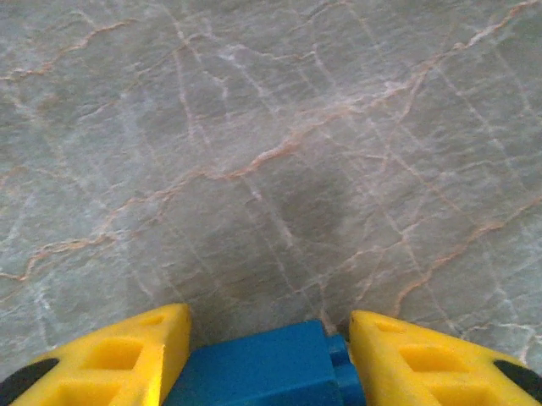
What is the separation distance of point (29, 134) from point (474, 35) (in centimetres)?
13.3

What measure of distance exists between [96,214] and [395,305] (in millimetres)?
91

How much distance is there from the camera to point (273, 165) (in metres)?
0.10

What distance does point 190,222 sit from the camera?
0.317 ft

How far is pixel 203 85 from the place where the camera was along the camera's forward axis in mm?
96

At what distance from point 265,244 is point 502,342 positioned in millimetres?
72

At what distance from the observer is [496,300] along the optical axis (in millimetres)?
92

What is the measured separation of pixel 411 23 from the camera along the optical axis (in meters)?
0.09

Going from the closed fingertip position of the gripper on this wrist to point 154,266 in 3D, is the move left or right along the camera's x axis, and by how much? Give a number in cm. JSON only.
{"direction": "left", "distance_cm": 3.6}

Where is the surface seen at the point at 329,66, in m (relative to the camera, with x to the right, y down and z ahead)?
(0.016, -0.038, 0.094)

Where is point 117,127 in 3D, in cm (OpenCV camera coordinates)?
(-4.6, -2.2, 9.7)

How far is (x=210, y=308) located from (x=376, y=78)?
0.08 meters

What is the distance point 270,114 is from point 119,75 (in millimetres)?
46

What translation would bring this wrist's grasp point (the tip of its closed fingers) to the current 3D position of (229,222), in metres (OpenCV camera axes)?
(-0.014, -0.029, 0.003)

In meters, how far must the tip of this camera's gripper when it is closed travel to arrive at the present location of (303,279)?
0.01

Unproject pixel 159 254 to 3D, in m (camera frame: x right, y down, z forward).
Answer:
(-0.034, 0.016, 0.097)

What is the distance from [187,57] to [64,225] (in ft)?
0.20

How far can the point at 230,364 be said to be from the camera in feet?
0.27

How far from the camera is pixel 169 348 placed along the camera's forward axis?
0.07 meters

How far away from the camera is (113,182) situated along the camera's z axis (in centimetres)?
9.8

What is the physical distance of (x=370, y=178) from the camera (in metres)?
0.09
